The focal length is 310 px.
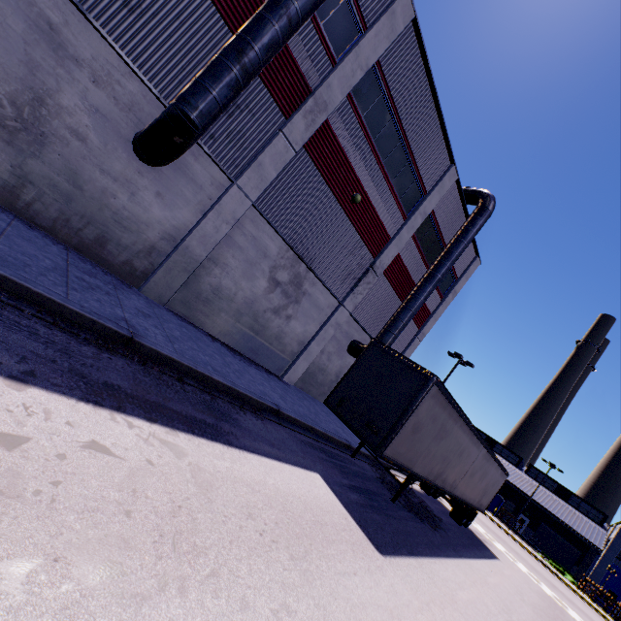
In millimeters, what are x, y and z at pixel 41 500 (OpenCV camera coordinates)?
(-2242, 1580, 2586)

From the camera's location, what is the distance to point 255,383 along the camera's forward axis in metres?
10.6

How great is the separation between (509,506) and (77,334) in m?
66.7

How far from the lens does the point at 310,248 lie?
1392cm

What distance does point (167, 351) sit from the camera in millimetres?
7027

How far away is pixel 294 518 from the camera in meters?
5.21

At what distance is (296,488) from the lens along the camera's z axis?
6297 millimetres

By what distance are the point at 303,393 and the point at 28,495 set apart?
14.4 meters

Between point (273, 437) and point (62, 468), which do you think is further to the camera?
point (273, 437)

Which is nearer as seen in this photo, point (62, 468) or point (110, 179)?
point (62, 468)

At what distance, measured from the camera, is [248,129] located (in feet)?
34.6

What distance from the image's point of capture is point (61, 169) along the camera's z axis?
825cm

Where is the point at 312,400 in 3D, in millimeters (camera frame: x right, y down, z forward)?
(132, 4878, 16875)

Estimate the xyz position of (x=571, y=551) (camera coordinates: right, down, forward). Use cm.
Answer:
(3795, 3499, 4506)

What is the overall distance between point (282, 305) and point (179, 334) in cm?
569

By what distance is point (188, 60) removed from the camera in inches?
351

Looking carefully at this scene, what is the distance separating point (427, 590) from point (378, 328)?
13.7 metres

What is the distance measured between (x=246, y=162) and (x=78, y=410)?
960 centimetres

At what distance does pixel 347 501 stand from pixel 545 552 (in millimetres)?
60368

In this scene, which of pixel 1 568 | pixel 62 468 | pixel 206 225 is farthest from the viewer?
pixel 206 225

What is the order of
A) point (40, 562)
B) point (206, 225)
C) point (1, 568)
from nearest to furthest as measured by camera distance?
point (1, 568), point (40, 562), point (206, 225)

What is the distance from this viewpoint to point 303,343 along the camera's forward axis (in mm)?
15867

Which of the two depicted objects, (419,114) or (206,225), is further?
(419,114)
